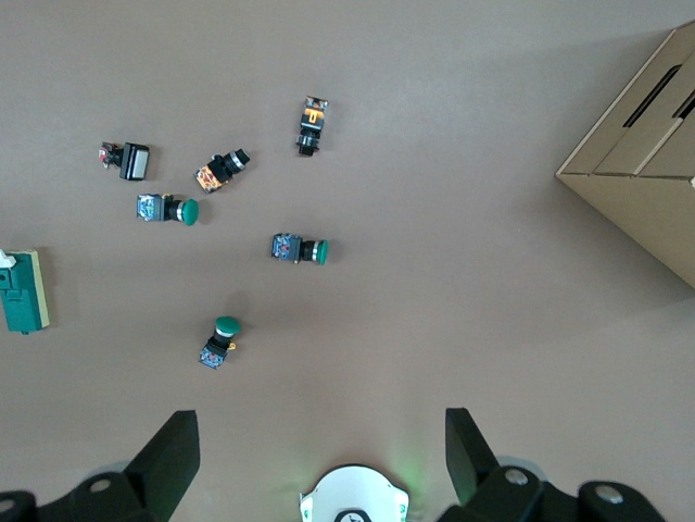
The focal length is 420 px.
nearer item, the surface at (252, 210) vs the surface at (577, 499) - The surface at (577, 499).
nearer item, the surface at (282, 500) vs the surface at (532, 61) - The surface at (532, 61).
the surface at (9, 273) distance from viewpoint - 59.2 centimeters.
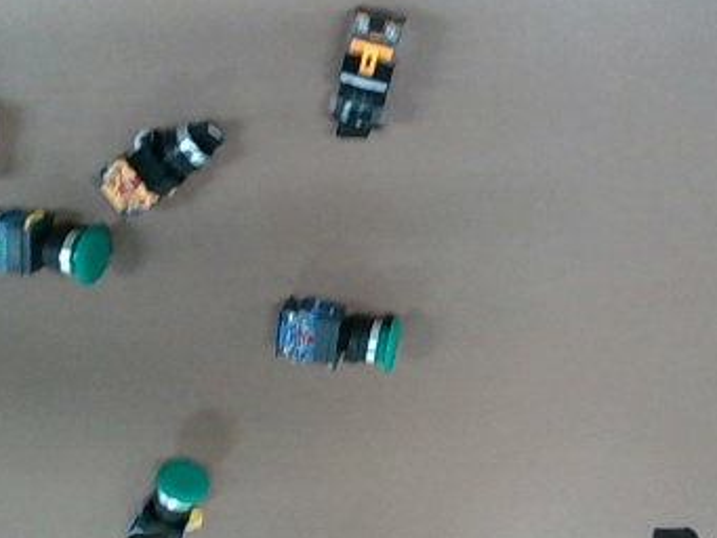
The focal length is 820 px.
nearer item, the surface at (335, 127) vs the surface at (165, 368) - The surface at (335, 127).
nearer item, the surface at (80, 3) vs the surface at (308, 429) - The surface at (80, 3).
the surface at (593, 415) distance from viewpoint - 56.4 centimeters.
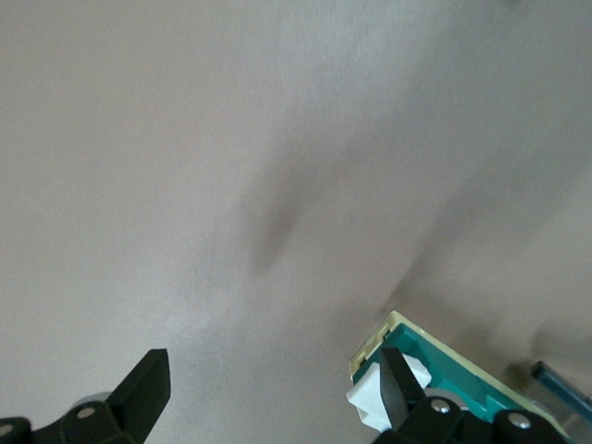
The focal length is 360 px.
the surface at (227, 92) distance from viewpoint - 18.7 centimeters.
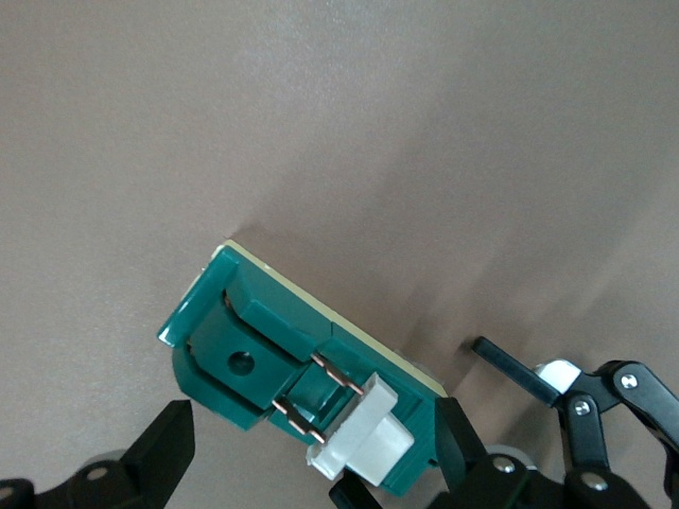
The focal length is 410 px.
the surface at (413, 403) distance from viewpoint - 15.6 centimeters.
